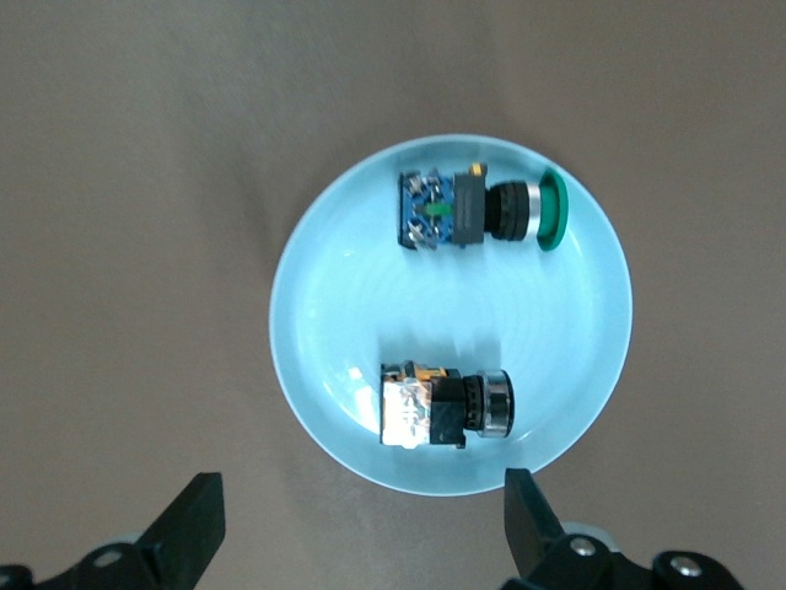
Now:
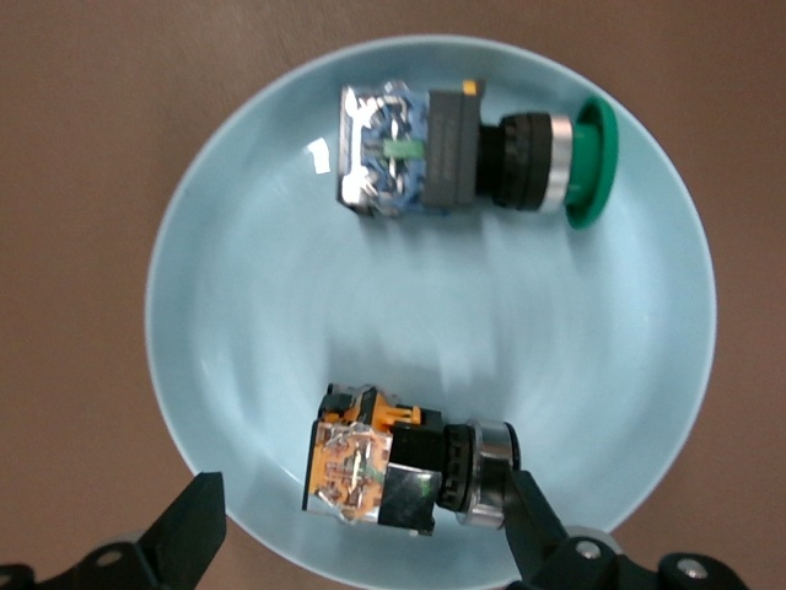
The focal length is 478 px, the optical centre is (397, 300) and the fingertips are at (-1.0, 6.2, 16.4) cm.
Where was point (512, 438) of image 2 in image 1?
[507, 379]
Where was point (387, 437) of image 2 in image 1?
[428, 385]
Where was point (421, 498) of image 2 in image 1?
[457, 422]
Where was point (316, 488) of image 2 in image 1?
[387, 423]
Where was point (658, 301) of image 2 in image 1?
[597, 294]
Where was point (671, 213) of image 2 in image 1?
[602, 240]
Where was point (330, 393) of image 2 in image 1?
[384, 368]
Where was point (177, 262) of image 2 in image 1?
[287, 285]
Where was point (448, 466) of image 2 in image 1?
[468, 404]
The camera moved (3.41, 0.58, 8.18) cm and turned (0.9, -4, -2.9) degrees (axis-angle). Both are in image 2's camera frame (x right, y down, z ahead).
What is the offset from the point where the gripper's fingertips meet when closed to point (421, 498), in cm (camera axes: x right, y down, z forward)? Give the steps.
Same point in image 1: (457, 422)
Lens distortion: small
Without the rotation = (457, 422) rotated by (-0.9, 4, 2.9) degrees = (485, 435)
Parallax in x = 485 - 421 = 64 px
Pixels from centre = 485 - 397 = 88 px
Depth = (focal length * move right - pixels from centre * move ahead) / parallax = (478 * 3.41 - 88 * 8.18) / 64 = (1629.98 - 719.84) / 64 = 910.14 / 64 = 14.2 cm
Right of the camera = (x - centre x) * depth / focal length = (421 - 397) * 14.2 / 478 = 0.7 cm
Down from the camera = (y - centre y) * depth / focal length = (498 - 300) * 14.2 / 478 = 5.9 cm
Offset = (right, down, depth) - fingertips = (0.7, 5.9, 14.2) - (-1.0, 6.2, 16.4) = (1.7, -0.3, -2.2) cm
Between the fingers? yes
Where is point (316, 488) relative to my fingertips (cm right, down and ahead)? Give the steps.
Same point in image 1: (387, 423)
Lens distortion: small
Without the rotation = (387, 423) rotated by (-0.9, 4, 2.9) degrees = (414, 431)
Parallax in x = 414 - 316 = 98 px
Pixels from centre = 414 - 397 = 17 px
Depth = (focal length * move right - pixels from centre * move ahead) / parallax = (478 * 3.41 - 17 * 8.18) / 98 = (1629.98 - 139.06) / 98 = 1490.92 / 98 = 15.2 cm
Right of the camera = (x - centre x) * depth / focal length = (316 - 397) * 15.2 / 478 = -2.6 cm
Down from the camera = (y - centre y) * depth / focal length = (488 - 300) * 15.2 / 478 = 6.0 cm
Offset = (right, down, depth) - fingertips = (-2.6, 6.0, 15.2) - (-1.0, 6.2, 16.4) = (-1.6, -0.2, -1.2) cm
Between the fingers? yes
